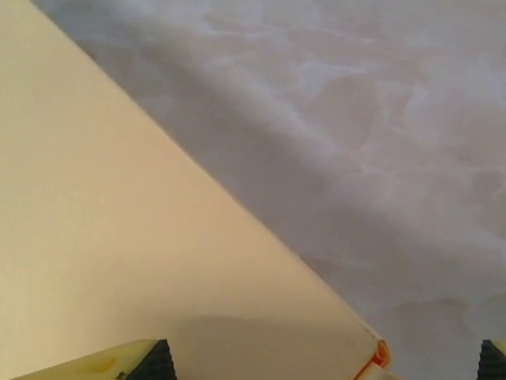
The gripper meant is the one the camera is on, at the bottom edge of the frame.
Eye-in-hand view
Sideways distance, fingertips to the paper at 69,234?

54 millimetres to the left

What's the approach distance from the fingertips to the paper at 69,234?

22 millimetres

